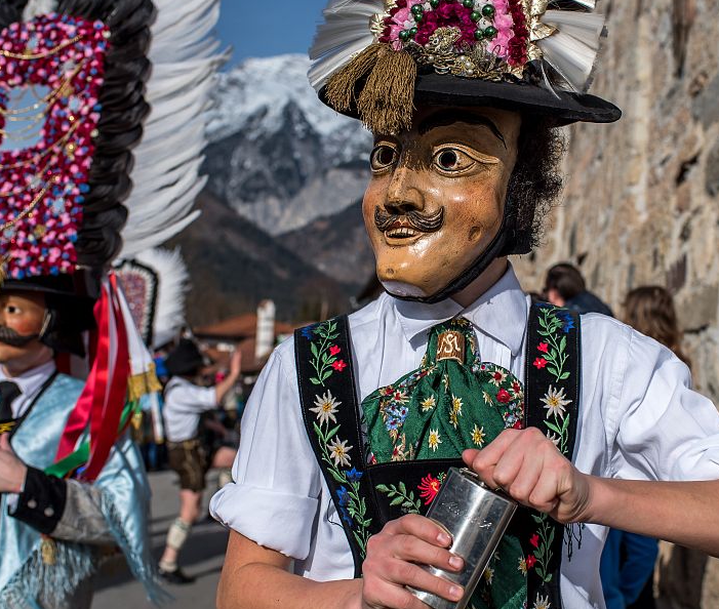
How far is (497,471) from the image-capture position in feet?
3.63

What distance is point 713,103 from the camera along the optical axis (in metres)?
4.12

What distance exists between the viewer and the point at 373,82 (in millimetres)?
1396

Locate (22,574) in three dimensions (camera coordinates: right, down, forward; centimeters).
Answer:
(-108, 87, 274)

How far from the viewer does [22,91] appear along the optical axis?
3191 millimetres

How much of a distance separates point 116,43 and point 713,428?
2.54 metres

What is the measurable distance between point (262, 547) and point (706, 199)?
3468 mm

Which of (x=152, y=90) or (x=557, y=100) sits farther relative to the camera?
(x=152, y=90)

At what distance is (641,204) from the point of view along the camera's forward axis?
5.68 metres

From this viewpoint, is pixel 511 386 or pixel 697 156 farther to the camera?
pixel 697 156

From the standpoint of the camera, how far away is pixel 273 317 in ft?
76.3

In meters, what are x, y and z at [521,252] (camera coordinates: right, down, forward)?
(0.30, -0.10, 1.57)

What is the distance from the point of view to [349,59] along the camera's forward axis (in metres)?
1.57

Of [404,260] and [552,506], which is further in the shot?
[404,260]

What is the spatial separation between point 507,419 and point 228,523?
0.49 metres

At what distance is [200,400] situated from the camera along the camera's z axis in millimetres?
7278

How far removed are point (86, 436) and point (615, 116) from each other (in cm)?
221

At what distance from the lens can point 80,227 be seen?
303 centimetres

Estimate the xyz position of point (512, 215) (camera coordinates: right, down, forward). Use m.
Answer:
(0.27, -0.16, 1.51)

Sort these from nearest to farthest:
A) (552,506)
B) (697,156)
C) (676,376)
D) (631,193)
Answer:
(552,506), (676,376), (697,156), (631,193)

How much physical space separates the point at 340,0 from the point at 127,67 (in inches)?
64.9

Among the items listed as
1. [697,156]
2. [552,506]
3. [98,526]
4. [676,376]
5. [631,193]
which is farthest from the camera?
[631,193]

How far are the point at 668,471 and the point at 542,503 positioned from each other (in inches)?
13.0
